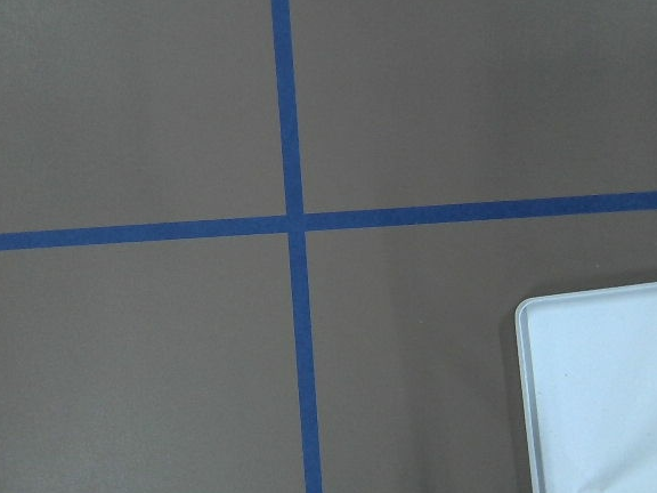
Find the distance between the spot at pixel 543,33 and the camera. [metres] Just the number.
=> 0.291
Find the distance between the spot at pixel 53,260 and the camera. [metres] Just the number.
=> 0.311
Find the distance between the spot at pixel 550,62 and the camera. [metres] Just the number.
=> 0.292
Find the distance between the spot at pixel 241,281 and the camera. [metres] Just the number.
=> 0.307
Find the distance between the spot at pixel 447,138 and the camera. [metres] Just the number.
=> 0.297
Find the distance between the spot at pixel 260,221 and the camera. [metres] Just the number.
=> 0.304
